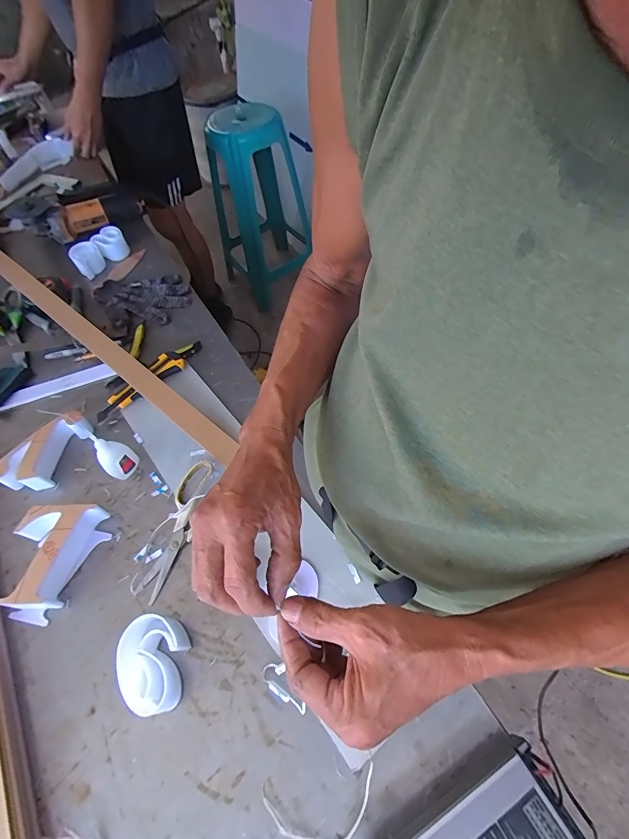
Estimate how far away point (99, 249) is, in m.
0.83
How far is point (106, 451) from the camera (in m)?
0.52
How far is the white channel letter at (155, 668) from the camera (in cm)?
42.6
